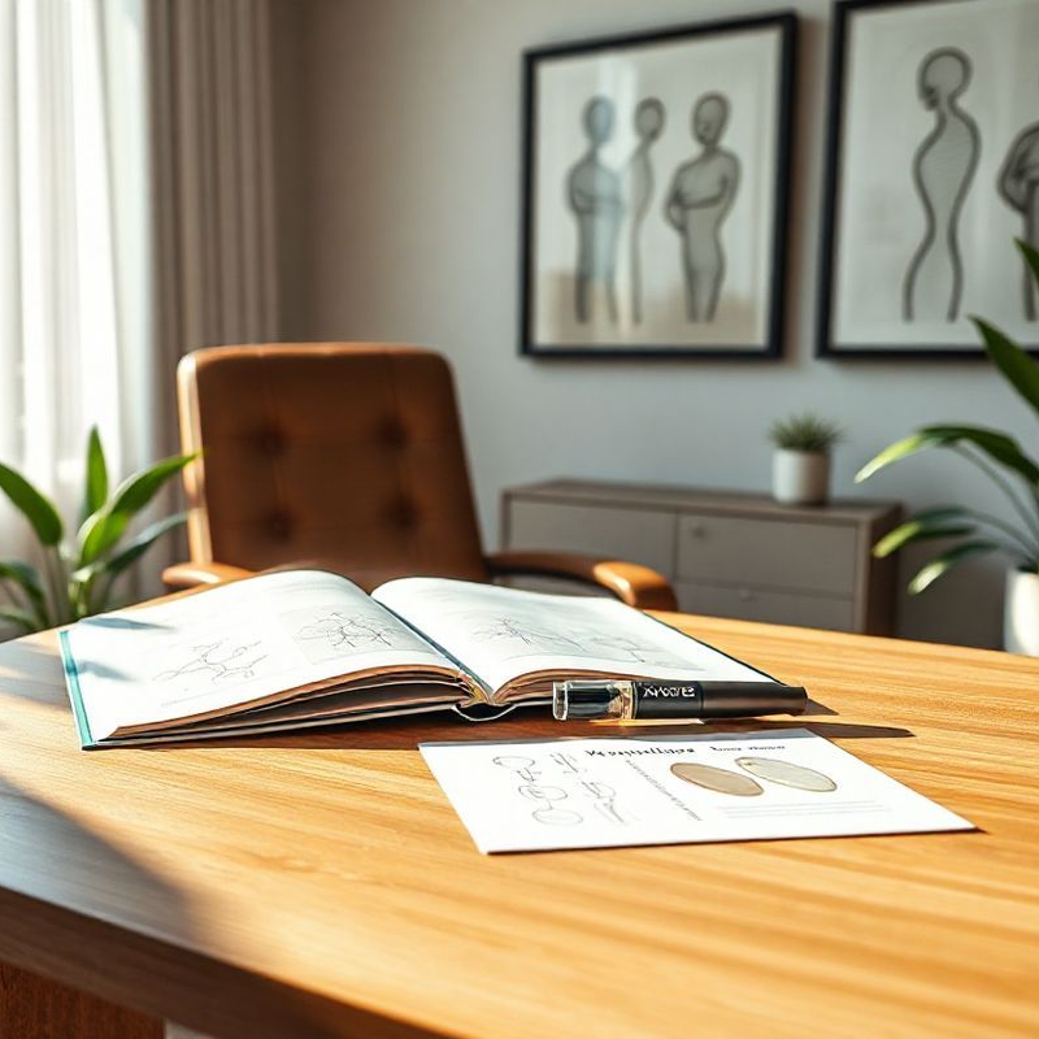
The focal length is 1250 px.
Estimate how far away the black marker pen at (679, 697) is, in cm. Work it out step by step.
Edge pixels: (551, 700), (807, 697)
Real span across the line of sight ≈ 18.8 cm
Span in pixels = √((807 − 551)² + (700 − 697)²) = 256 px
Distance = focal length × real span / span in pixels = 1250 × 18.8 / 256 = 91.8 cm
